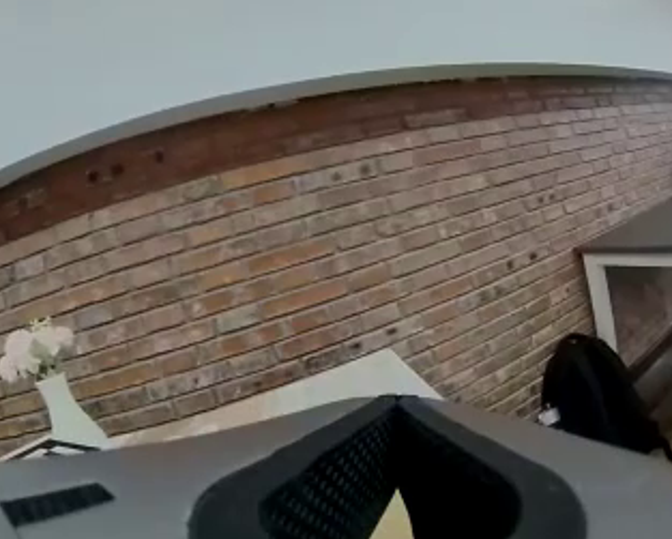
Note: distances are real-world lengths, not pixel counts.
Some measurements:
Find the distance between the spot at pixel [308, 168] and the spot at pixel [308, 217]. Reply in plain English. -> Looks like 13.8 centimeters.
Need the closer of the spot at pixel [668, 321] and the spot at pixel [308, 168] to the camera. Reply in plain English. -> The spot at pixel [308, 168] is nearer.
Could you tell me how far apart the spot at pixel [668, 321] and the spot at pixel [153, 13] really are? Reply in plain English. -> About 248.5 centimeters, straight-line.
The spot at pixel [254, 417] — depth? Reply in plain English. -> It's 63.1 centimeters away.
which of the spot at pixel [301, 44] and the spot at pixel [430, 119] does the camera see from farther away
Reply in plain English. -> the spot at pixel [430, 119]
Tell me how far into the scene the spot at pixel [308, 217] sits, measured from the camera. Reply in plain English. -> It's 88.7 centimeters away.
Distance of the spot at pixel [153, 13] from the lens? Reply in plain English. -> The camera is 66.8 centimeters from the spot at pixel [153, 13].
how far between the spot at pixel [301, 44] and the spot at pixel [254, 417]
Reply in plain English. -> Best guess: 87.1 centimeters.
